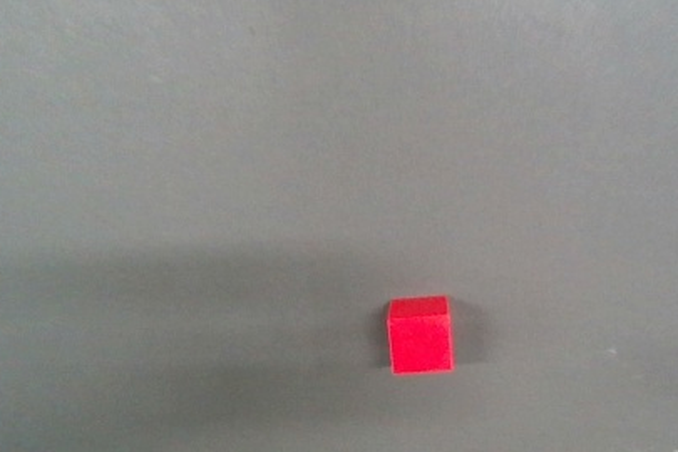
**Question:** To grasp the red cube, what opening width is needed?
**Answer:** 1.4 inches

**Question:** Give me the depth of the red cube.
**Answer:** 14.4 inches

